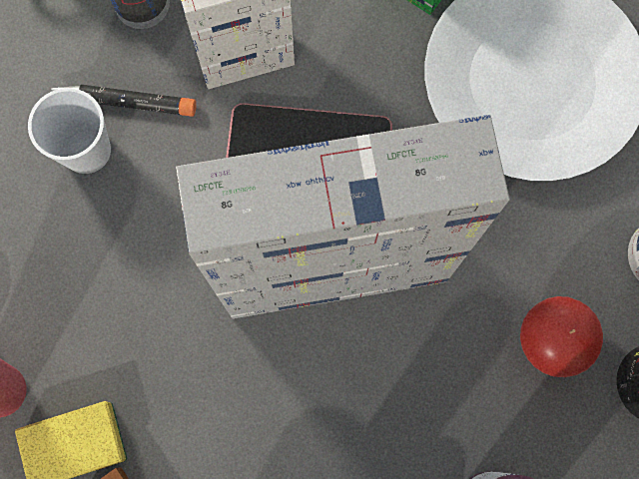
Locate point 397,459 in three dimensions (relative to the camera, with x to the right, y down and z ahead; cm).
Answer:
(7.2, 20.1, 86.9)

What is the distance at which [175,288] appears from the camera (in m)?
0.903

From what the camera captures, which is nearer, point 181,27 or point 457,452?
point 457,452

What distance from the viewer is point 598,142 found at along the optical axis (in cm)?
91.9

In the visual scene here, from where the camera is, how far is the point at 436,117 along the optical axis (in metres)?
0.917

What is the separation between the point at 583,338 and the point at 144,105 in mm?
467

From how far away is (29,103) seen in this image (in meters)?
0.943

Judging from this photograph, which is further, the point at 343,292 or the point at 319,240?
the point at 343,292

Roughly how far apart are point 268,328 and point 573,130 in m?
0.356

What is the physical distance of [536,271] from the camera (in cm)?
90.6

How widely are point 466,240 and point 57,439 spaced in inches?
16.11

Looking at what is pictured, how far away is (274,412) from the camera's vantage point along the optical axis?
2.880 feet

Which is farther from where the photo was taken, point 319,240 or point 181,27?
point 181,27

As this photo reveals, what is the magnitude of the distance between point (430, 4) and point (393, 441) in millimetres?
427

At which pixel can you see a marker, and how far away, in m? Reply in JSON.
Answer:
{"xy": [139, 100], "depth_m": 0.926}

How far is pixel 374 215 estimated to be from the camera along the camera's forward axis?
0.601m

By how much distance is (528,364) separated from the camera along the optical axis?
887 millimetres

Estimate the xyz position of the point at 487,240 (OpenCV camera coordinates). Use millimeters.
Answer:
(162, 1, 913)

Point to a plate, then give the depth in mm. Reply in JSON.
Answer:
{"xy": [539, 80], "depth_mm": 944}
